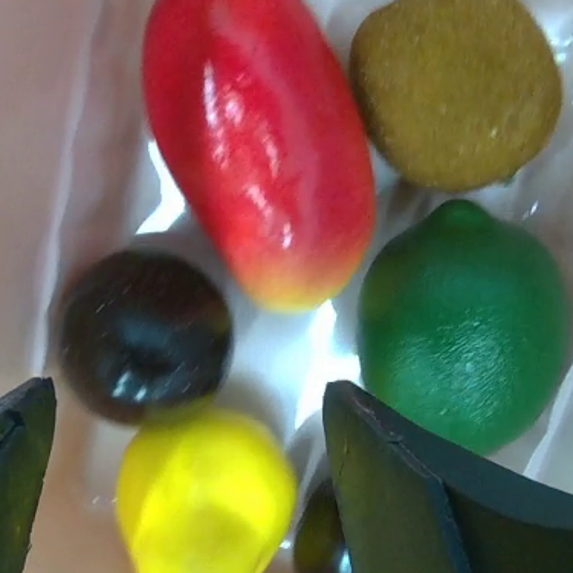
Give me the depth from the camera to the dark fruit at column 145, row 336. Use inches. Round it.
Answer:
roughly 8 in
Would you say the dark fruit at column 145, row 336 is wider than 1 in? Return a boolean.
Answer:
true
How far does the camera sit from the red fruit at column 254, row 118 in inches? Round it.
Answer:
roughly 7 in
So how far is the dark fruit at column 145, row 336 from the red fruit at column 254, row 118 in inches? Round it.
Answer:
roughly 3 in
